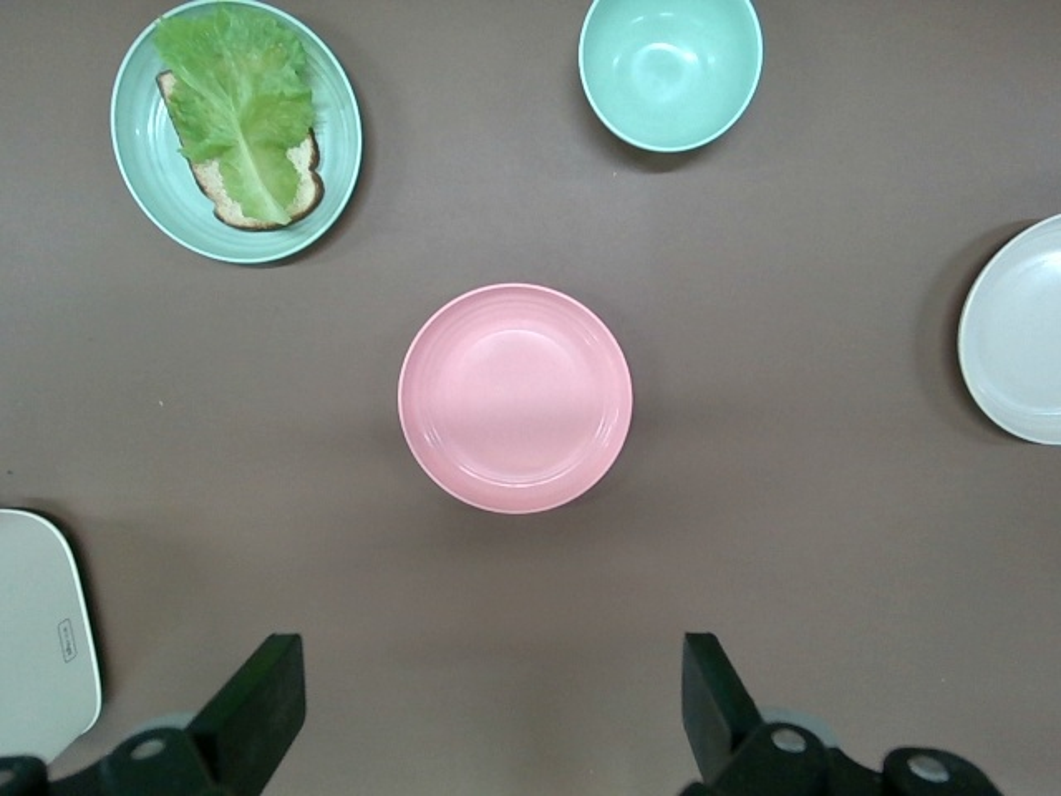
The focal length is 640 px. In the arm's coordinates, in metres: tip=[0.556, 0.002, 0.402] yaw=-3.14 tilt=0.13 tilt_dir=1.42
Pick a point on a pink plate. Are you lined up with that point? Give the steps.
Pink plate: pixel (514, 388)
Where the gripper would land: (532, 378)
Error right in the image: about -0.015 m
Error up in the image: about -0.010 m
Image right, in the arm's axes = (cos(yaw), sin(yaw)) = (cos(-3.14), sin(-3.14)) = (-1.000, -0.002)
Image up, in the arm's axes = (-sin(yaw), cos(yaw)) = (0.002, -1.000)
Move = error right * image right + error up * image up = -0.015 * (-1.000, -0.002) + (-0.010) * (0.002, -1.000) = (0.015, 0.010) m
Target = tip + move = (0.556, 0.002) + (0.015, 0.010) = (0.571, 0.012) m
Distance to move = sqrt(0.015^2 + 0.010^2) = 0.018 m
Lined up (within 0.02 m)? 0.018 < 0.02, so yes
